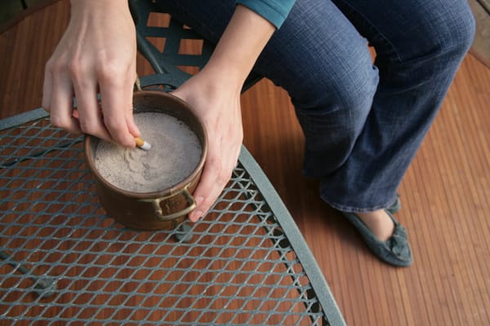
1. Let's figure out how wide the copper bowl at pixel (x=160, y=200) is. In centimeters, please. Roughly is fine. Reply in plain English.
13 cm, roughly.
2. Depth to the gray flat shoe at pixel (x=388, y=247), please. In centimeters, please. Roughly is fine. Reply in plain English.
Depth: 126 cm.
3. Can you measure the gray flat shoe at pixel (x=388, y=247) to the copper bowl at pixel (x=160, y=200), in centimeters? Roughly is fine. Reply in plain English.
approx 69 cm
